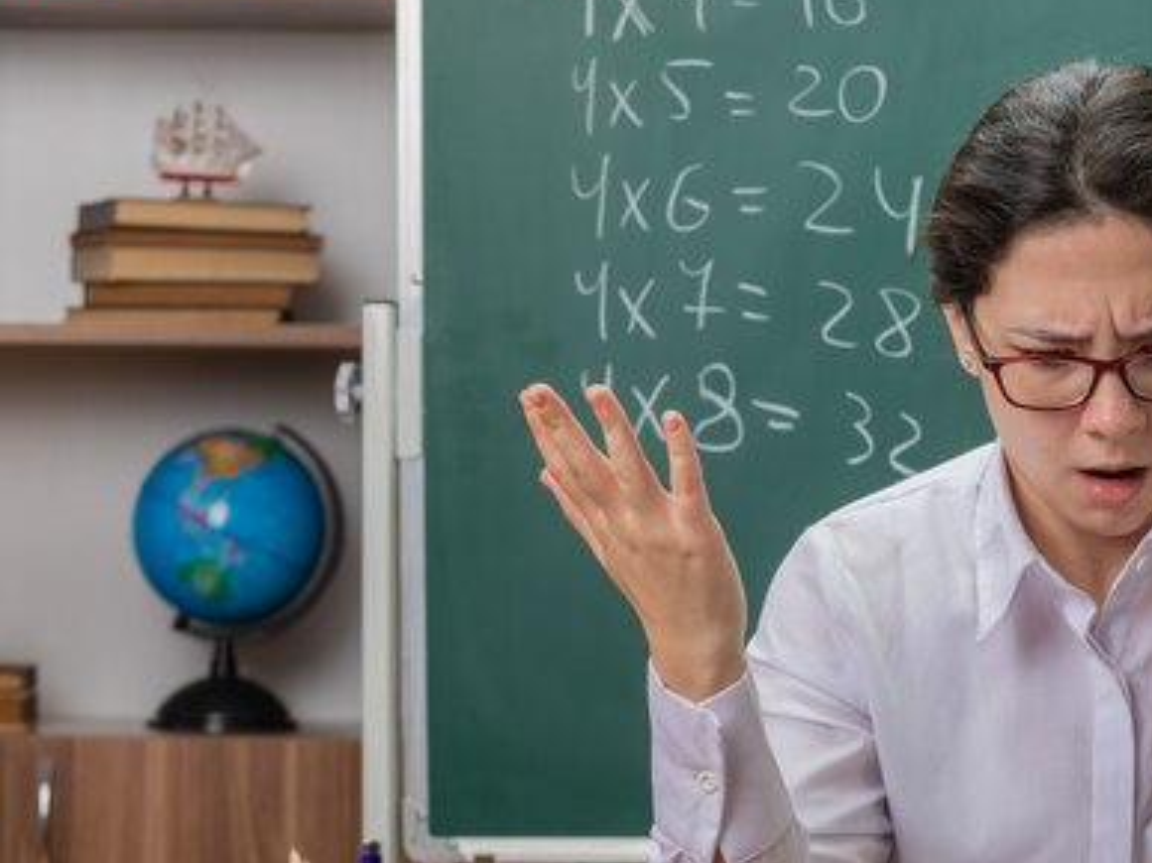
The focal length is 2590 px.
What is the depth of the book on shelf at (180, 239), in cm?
337.9
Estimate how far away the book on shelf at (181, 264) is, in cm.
337.9
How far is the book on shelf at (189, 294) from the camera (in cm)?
337.9
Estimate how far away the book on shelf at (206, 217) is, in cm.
336.1
